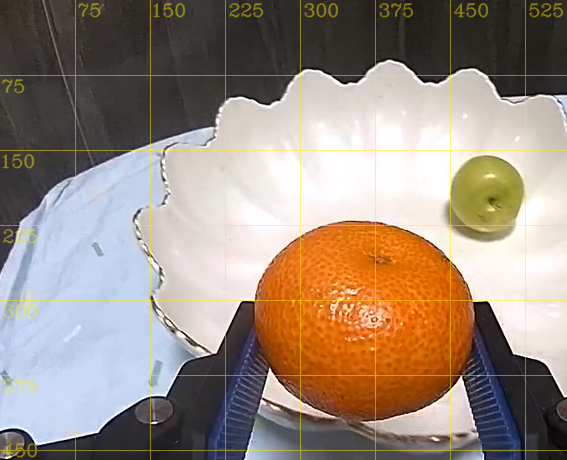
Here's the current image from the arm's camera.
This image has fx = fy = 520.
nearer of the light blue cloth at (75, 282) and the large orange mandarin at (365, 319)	the large orange mandarin
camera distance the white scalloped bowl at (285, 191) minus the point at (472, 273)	2.4 inches
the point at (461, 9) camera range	21.9 inches
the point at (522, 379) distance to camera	3.3 inches
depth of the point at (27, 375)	10.6 inches
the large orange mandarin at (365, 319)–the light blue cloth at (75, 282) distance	11.1 inches
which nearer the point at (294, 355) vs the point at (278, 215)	the point at (294, 355)
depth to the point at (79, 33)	15.9 inches
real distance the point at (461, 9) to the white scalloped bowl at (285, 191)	14.9 inches
